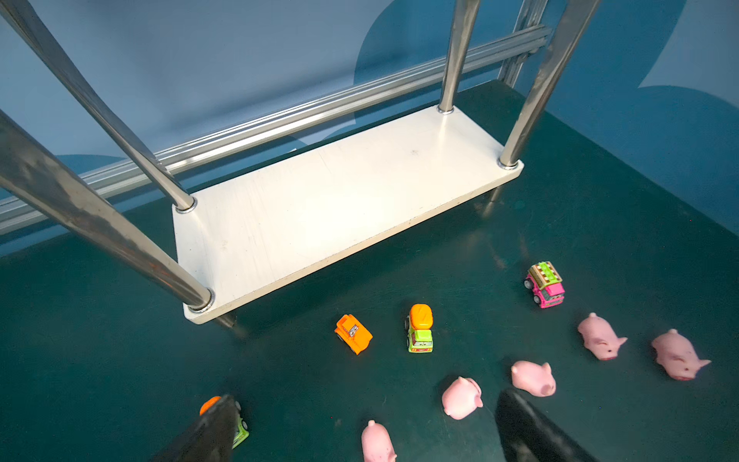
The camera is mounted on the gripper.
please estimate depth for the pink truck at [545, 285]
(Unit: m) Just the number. 0.329
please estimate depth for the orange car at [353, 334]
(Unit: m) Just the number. 0.311
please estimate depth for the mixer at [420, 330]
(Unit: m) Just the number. 0.306
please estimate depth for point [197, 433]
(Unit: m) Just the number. 0.074
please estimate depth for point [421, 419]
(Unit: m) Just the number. 0.289
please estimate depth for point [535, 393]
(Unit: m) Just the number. 0.283
